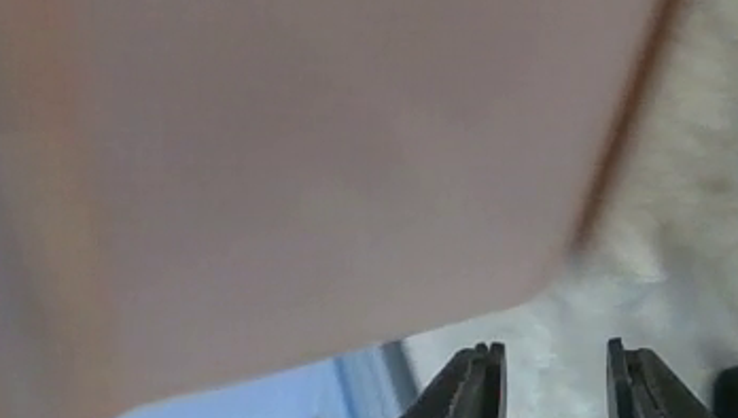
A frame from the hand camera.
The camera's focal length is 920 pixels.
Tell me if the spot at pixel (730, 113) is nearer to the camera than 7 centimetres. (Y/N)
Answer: N
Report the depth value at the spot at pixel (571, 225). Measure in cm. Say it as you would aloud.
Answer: eighteen centimetres
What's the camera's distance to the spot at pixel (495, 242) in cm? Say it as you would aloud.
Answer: seventeen centimetres
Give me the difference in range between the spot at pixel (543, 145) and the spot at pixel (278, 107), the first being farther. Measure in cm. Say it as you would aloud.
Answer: three centimetres
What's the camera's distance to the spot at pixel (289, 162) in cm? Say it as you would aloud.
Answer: thirteen centimetres
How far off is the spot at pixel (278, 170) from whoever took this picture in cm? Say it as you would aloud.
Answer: thirteen centimetres
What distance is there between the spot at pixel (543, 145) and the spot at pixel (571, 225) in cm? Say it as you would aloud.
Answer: three centimetres
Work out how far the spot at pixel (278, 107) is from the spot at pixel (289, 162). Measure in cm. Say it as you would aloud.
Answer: one centimetre
